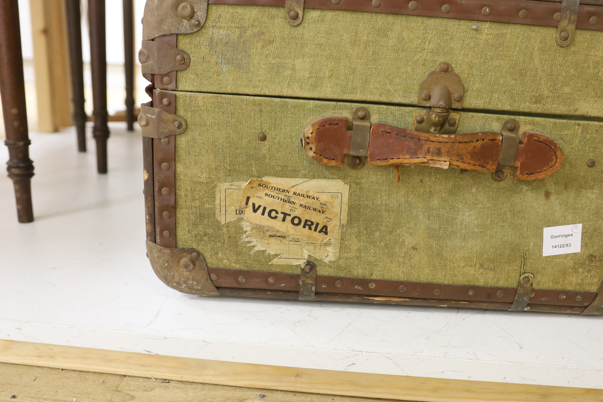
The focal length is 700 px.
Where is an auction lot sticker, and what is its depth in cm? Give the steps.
Position in the image: (561, 240)
Edge pixels: (542, 245), (581, 234)
Span in pixels = √((581 − 542)² + (245 − 234)²) = 41 px
Physical span ≈ 3.9 cm
Depth = focal length × physical span / span in pixels = 700 × 3.9 / 41 = 66.6 cm
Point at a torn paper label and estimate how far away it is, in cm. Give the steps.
Position in the image: (276, 236)
Edge pixels: (216, 212), (340, 228)
Span in pixels = √((340 − 216)² + (228 − 212)²) = 125 px
Physical span ≈ 12.1 cm
Depth = focal length × physical span / span in pixels = 700 × 12.1 / 125 = 67.8 cm
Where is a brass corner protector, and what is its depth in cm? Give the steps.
Position in the image: (181, 269)
Edge pixels: (146, 247), (219, 293)
Span in pixels = √((219 − 146)² + (293 − 247)²) = 86 px
Physical span ≈ 8.4 cm
Depth = focal length × physical span / span in pixels = 700 × 8.4 / 86 = 68.4 cm
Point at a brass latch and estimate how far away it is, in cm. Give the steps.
Position in the image: (439, 102)
Edge pixels: (432, 132), (449, 63)
Span in pixels = √((449 − 432)² + (132 − 63)²) = 71 px
Physical span ≈ 6.5 cm
Depth = focal length × physical span / span in pixels = 700 × 6.5 / 71 = 64.1 cm
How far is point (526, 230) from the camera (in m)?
0.676
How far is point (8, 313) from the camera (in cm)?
66.6
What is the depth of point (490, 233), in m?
0.678
